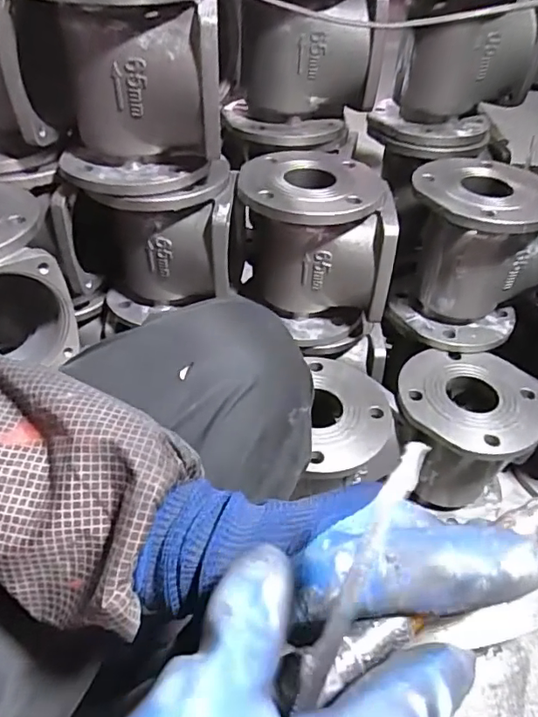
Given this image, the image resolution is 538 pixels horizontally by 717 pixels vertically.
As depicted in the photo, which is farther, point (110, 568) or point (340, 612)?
point (110, 568)

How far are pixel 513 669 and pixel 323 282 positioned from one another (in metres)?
0.490

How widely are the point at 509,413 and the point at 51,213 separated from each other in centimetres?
60.2

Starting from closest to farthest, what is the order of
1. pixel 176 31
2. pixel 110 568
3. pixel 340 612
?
pixel 340 612
pixel 110 568
pixel 176 31

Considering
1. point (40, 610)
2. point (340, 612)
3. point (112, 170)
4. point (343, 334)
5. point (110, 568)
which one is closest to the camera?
point (340, 612)

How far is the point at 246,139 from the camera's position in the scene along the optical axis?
72.4 centimetres

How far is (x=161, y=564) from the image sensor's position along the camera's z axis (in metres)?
0.216

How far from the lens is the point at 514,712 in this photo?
23.4 centimetres

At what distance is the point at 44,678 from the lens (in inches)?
11.46

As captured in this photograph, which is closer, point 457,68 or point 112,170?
point 112,170

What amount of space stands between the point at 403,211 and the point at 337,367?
0.916 ft

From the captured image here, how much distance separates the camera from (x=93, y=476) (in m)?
0.221

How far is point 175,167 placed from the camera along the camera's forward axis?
0.611 metres

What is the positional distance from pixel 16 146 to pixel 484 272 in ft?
1.898

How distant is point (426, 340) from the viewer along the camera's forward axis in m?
0.719

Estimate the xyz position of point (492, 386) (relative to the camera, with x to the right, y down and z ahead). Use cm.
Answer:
(28.0, 3.5, 66.5)

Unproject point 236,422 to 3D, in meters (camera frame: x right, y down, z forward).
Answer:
(-0.018, 0.035, 0.299)

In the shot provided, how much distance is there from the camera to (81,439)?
22.2 centimetres

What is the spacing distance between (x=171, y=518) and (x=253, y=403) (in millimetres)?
94

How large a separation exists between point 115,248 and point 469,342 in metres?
0.500

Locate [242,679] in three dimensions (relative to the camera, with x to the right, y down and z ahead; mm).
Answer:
(-8, 92, 155)

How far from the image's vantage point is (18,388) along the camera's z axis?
248 millimetres
